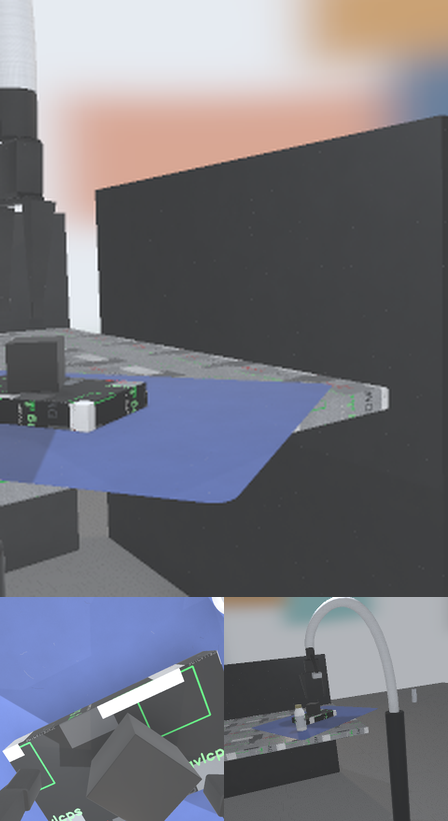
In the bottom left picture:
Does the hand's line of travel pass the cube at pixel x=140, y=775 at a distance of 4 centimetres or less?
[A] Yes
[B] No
[A] Yes
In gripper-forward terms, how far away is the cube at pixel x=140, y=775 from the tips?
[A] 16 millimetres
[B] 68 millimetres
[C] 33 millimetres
[C] 33 millimetres
